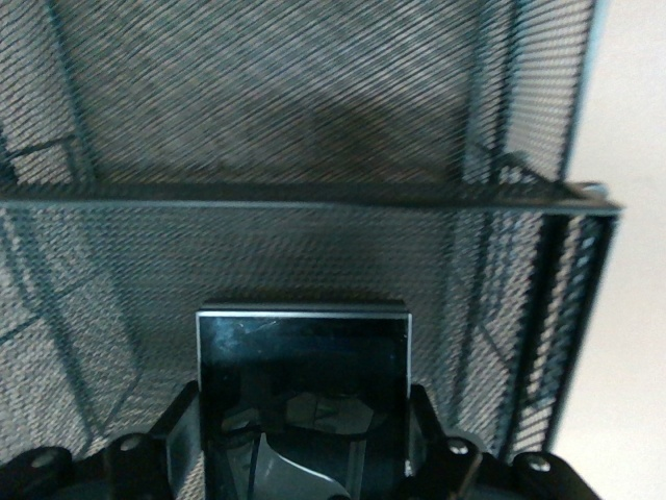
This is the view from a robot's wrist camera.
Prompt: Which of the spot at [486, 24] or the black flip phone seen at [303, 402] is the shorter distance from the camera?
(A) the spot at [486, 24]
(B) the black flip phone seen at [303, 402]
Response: B

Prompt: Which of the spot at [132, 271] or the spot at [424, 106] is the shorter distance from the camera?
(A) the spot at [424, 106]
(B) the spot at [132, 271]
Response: A

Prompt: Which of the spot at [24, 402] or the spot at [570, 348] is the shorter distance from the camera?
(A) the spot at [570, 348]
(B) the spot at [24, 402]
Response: A

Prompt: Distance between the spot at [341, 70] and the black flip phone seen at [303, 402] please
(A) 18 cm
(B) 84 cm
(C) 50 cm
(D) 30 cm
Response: A

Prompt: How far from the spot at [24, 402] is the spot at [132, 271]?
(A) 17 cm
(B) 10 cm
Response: B

